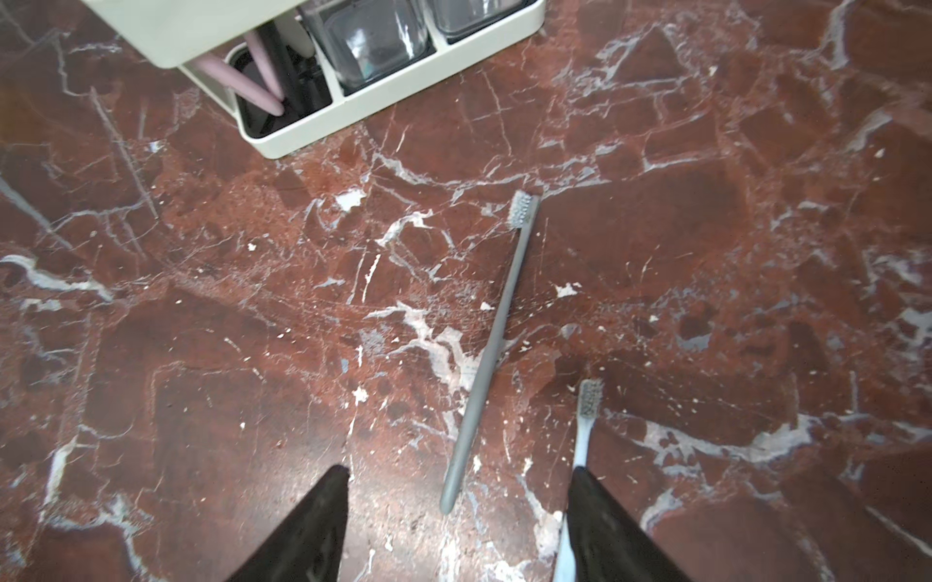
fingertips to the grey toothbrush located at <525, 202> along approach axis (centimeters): 15
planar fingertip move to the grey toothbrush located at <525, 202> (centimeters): right 4, up 4
